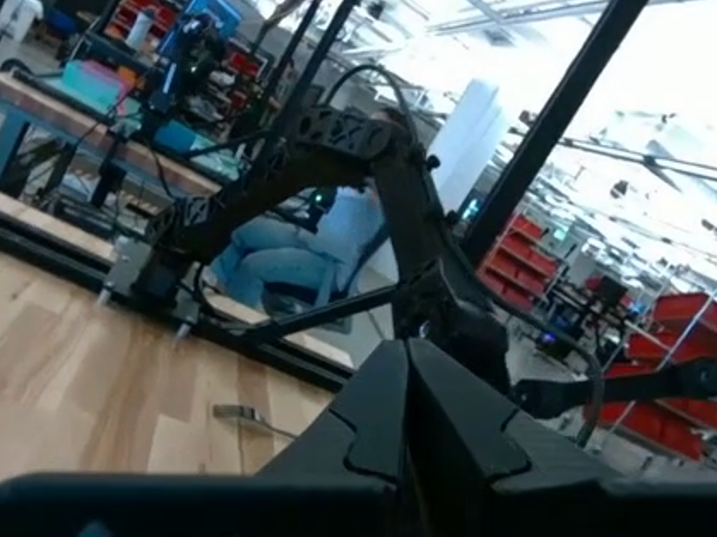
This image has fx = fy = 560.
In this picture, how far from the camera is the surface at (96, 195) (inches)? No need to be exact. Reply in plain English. The camera sees the surface at (96, 195) at a depth of 116 in.
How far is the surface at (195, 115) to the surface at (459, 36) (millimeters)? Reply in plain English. Straight-line distance, the surface at (195, 115) to the surface at (459, 36): 3481 mm.
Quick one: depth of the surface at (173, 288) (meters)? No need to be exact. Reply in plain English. Relative to the camera, the surface at (173, 288) sits at a depth of 0.74 m.
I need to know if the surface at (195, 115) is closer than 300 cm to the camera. Yes.
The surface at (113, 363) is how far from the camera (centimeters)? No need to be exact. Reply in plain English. The surface at (113, 363) sits 59 cm from the camera.
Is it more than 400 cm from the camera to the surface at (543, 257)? Yes.
